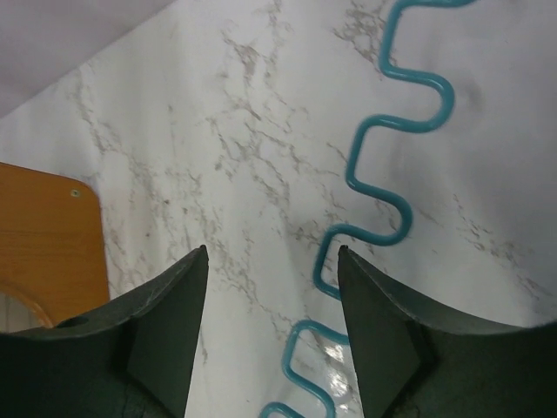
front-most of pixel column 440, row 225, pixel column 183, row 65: pixel column 440, row 225
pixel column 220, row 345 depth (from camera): 20.7 cm
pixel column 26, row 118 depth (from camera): 34.4 cm
